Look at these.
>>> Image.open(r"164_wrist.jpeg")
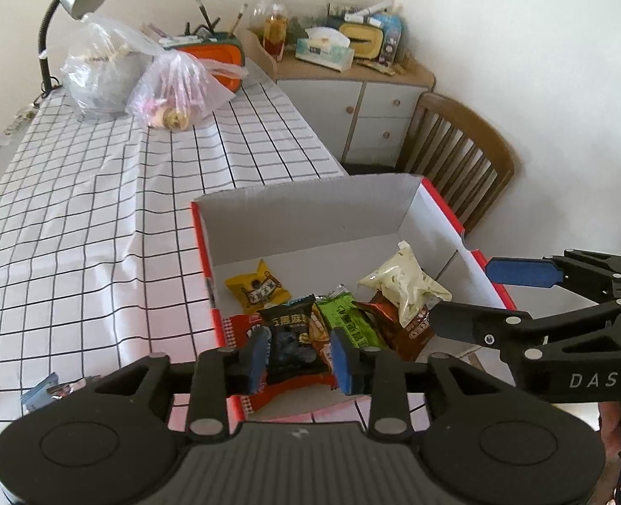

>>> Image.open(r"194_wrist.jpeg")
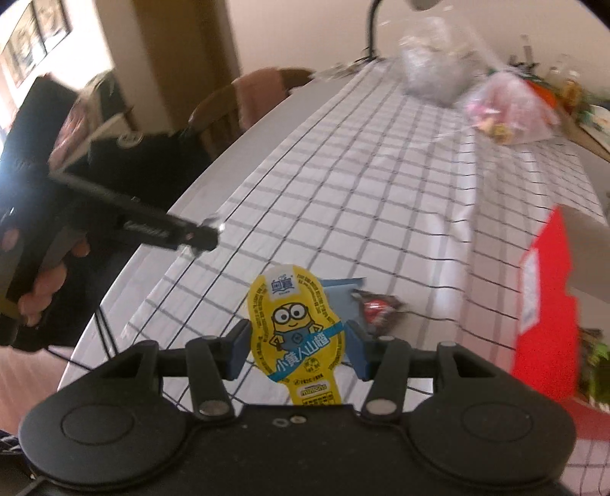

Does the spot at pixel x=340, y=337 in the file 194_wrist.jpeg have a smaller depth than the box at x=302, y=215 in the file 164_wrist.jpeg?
yes
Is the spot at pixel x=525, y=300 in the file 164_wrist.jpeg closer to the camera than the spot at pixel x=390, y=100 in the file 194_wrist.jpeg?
no
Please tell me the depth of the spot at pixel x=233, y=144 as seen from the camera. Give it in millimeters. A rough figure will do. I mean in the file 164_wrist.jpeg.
529 millimetres
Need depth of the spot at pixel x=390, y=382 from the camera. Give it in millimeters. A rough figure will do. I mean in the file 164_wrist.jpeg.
79 millimetres
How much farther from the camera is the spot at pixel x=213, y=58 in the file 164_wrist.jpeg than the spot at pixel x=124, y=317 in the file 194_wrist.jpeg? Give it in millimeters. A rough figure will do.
233 millimetres
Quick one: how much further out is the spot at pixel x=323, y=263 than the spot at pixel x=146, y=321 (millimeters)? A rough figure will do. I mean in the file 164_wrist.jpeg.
95 millimetres
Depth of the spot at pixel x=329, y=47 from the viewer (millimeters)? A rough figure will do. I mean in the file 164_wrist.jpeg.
784 millimetres
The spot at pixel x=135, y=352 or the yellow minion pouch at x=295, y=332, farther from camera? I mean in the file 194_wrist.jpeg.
the yellow minion pouch at x=295, y=332
